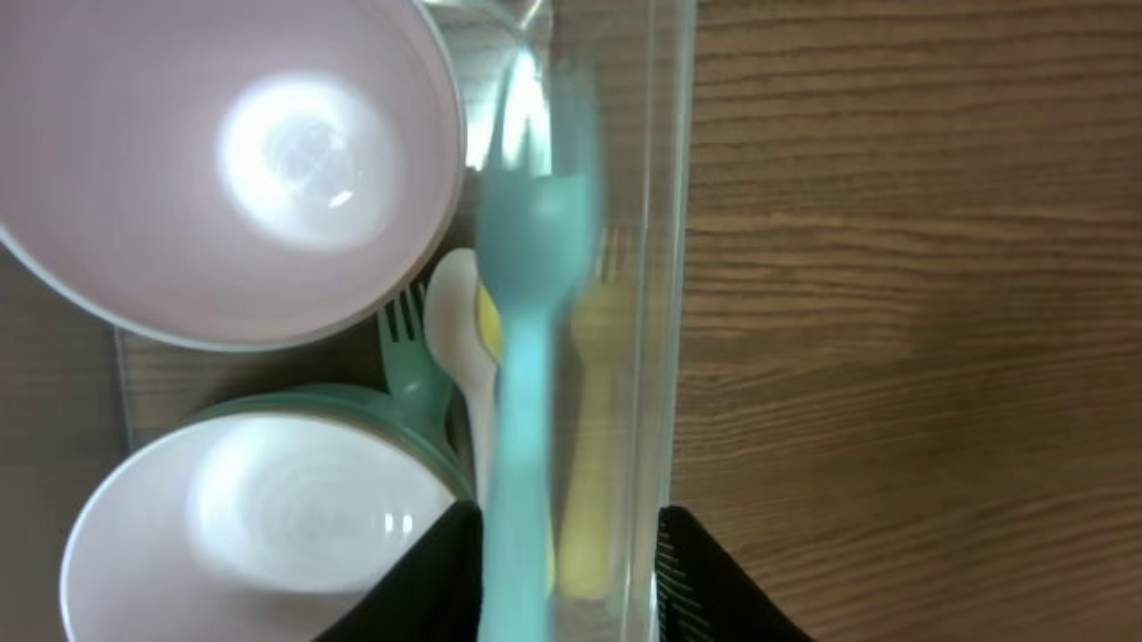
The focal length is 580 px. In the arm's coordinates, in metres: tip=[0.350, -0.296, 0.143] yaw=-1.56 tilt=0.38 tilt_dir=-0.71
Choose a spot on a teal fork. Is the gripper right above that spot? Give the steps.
Teal fork: at (418, 380)
Where the gripper would land: (481, 349)
Error right in the picture ≈ -0.024 m
Error up in the picture ≈ -0.014 m
Picture right, in the arm's axes = (cos(yaw), sin(yaw)) = (cos(-1.56), sin(-1.56)) = (0.011, -1.000)
Picture up, in the arm's axes = (-sin(yaw), cos(yaw)) = (1.000, 0.011)
Move = error right · picture right + error up · picture up = -0.024 · (0.011, -1.000) + (-0.014) · (1.000, 0.011) = (-0.014, 0.024) m
Target = tip + move = (0.350, -0.296) + (-0.014, 0.024) = (0.336, -0.272) m
Length of the move = √((-0.014)² + 0.024²) = 0.028 m
Lined up (within 0.02 m)? 0.028 ≥ 0.02, so no
